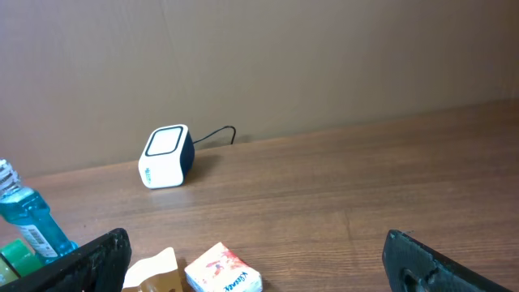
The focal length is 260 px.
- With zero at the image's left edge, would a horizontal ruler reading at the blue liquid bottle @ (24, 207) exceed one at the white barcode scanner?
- No
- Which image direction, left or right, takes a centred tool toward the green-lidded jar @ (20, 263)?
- Left
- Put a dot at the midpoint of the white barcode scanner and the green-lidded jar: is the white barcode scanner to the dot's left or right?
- Right
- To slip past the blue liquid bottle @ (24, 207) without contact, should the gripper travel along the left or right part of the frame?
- Right
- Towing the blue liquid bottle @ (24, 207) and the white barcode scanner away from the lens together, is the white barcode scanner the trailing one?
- No
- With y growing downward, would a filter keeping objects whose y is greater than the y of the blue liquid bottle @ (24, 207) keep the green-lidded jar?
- Yes
